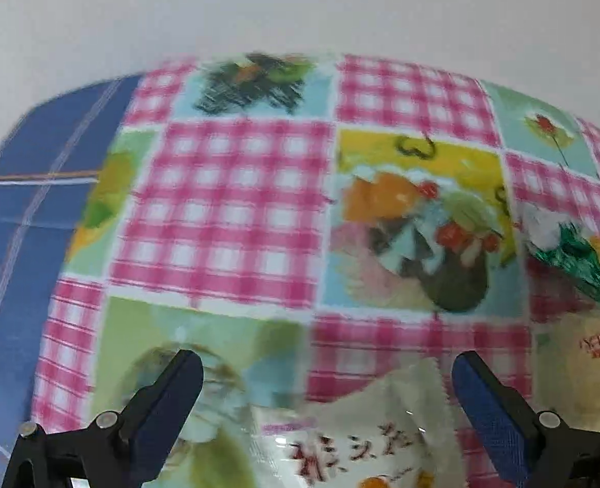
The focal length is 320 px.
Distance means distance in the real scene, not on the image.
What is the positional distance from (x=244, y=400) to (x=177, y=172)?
0.144m

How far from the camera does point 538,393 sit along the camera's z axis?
12.1cm

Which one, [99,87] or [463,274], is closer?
[463,274]

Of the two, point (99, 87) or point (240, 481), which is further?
point (99, 87)

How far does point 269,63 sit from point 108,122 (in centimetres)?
16.1

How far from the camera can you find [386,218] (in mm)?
170

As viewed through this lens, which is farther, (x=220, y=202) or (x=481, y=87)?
(x=481, y=87)

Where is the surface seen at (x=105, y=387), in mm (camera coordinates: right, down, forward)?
(-108, 75, 136)

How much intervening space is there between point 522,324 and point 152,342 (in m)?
0.202

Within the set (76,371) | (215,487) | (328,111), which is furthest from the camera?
(328,111)

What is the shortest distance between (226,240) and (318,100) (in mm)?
119

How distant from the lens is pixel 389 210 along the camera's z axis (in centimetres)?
17.2

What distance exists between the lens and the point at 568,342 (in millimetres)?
130

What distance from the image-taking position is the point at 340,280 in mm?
156

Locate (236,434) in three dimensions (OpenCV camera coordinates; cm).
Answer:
(-3.1, 8.7, 12.5)

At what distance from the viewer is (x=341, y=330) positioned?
0.478 feet

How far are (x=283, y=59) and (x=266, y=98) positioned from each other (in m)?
0.052

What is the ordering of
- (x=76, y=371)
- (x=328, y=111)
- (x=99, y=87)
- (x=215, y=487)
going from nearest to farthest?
1. (x=215, y=487)
2. (x=76, y=371)
3. (x=328, y=111)
4. (x=99, y=87)

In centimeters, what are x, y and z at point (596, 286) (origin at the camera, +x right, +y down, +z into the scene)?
(14.1, 1.7, 10.0)

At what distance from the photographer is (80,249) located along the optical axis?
177mm

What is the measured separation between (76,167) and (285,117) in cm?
18.6

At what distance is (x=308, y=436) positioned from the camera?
10.8cm

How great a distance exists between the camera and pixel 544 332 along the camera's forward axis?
0.444 feet
